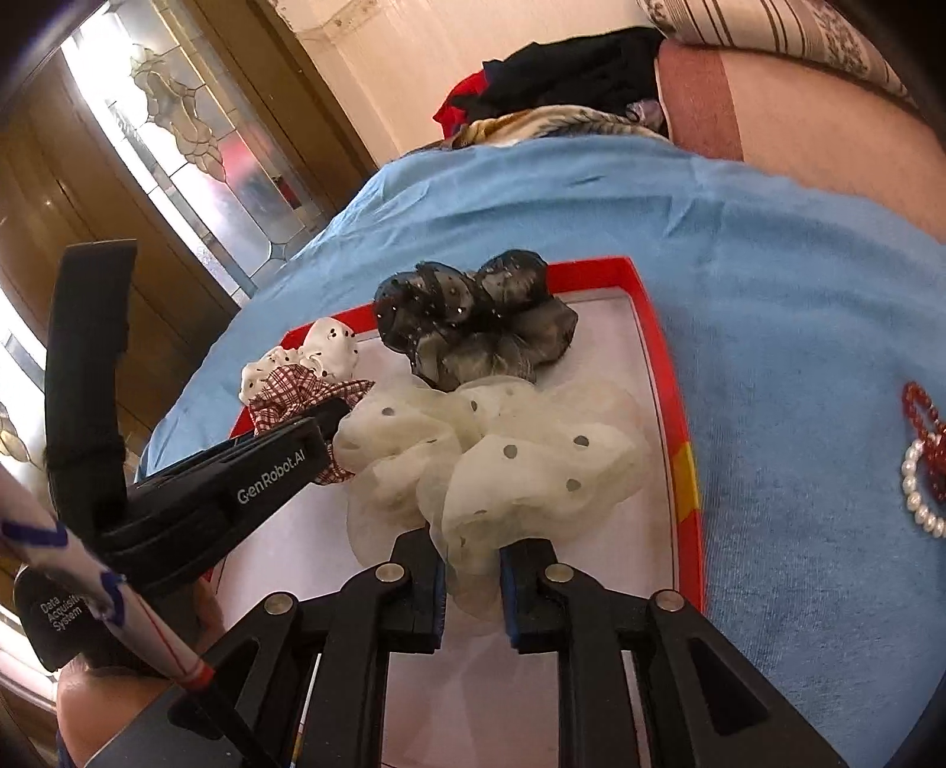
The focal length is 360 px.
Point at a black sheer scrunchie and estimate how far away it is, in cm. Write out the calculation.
Position in the image: (461, 329)
Endpoints: (380, 335), (571, 309)
Apparent span = √((571 − 380)² + (335 − 309)²) = 193 px
Real span ≈ 9.0 cm
Distance from the camera = focal length × real span / apparent span = 360 × 9.0 / 193 = 16.8 cm
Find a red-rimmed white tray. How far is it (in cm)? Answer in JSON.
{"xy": [471, 705], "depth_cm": 10.5}
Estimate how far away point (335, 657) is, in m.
0.050
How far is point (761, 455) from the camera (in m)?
0.120
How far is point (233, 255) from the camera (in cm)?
71.4
